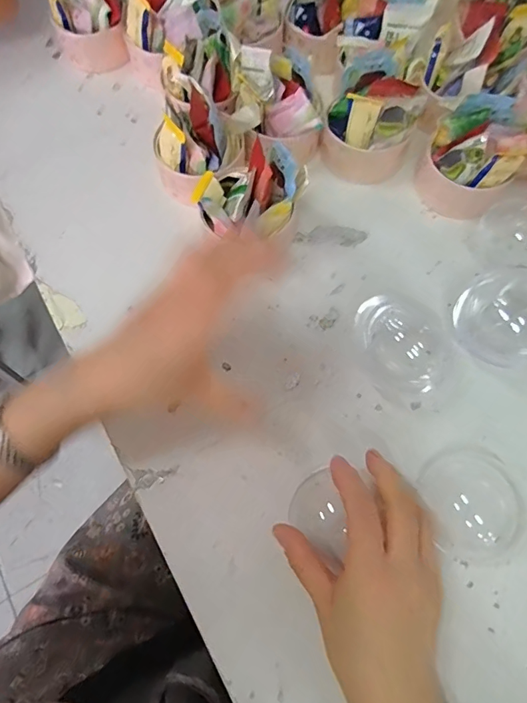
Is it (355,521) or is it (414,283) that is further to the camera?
(414,283)

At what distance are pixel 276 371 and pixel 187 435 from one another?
90 millimetres

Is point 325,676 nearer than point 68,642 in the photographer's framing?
Yes

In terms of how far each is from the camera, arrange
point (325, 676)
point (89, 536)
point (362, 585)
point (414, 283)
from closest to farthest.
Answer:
point (362, 585) < point (325, 676) < point (414, 283) < point (89, 536)

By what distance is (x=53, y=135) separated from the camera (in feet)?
1.53

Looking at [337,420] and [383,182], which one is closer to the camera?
[337,420]

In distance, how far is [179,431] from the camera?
1.187 ft

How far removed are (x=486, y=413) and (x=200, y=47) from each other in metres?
0.42

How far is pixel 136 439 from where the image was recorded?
0.36 meters

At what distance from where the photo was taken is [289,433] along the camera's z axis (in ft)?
1.18

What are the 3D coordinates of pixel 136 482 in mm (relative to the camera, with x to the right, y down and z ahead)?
(-99, 102, 348)

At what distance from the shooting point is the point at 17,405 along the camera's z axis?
0.977 feet

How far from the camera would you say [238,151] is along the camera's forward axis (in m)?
0.42

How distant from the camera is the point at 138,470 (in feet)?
1.15

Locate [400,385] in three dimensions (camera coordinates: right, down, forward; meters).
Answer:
(0.114, 0.028, 0.373)

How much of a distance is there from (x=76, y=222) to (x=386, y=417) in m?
0.34

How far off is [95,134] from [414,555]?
483 mm

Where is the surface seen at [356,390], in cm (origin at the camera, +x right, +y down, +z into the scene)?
(7.7, 3.2, 37.2)

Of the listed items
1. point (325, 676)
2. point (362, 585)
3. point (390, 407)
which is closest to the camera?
point (362, 585)

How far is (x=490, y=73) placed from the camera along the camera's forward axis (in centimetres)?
42.3

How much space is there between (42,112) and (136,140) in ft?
0.35

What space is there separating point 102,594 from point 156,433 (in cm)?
23.0

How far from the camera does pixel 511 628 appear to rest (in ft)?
1.02
